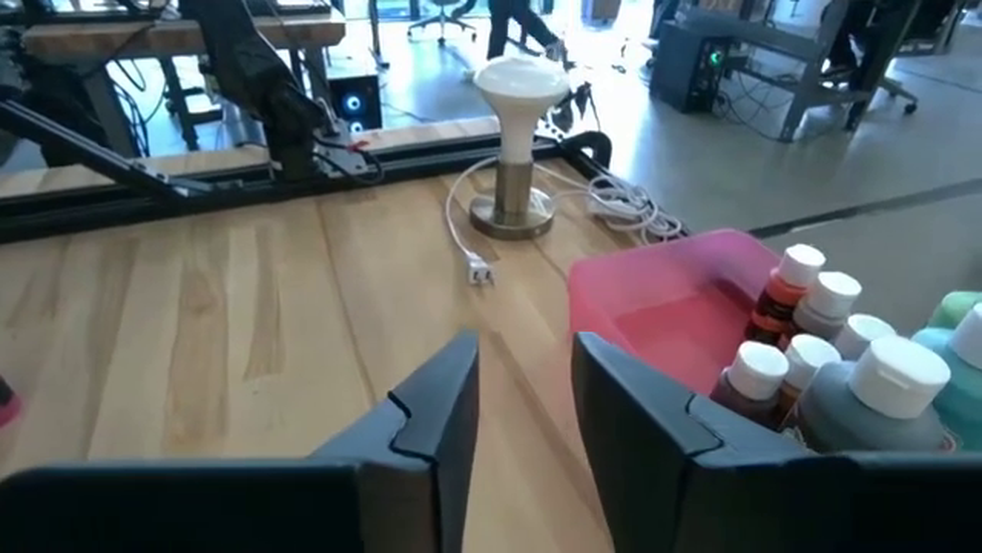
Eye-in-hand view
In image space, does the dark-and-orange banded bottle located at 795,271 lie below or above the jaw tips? The dark-and-orange banded bottle located at 795,271 appears above the jaw tips in the photo.
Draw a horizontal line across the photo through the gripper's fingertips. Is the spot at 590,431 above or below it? In the photo, the spot at 590,431 is below the gripper's fingertips.
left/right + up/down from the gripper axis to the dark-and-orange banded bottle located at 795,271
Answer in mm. The gripper should go 217 mm to the right and 74 mm down.
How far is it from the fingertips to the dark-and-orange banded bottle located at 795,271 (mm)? 339 mm.
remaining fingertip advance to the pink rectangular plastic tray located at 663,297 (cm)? Looks like 33.1 cm.
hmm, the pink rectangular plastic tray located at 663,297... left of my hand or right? Right, judging by the image.
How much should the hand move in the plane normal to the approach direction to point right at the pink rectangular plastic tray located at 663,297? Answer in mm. Aligning the claw with the pink rectangular plastic tray located at 663,297 in gripper coordinates takes 151 mm to the right and 130 mm down.
